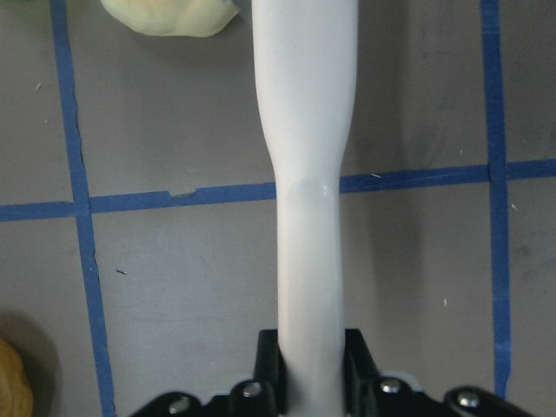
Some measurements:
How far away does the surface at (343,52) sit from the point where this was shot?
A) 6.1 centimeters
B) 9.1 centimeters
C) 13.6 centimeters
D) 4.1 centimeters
C
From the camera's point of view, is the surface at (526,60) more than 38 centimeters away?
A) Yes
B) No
B
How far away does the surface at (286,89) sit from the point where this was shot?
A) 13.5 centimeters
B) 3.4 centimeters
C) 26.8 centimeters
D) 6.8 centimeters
A
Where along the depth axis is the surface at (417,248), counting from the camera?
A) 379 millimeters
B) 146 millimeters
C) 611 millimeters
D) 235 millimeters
D
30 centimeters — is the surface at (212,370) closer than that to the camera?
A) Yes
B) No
A
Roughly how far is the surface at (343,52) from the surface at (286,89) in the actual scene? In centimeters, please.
2.3 centimeters
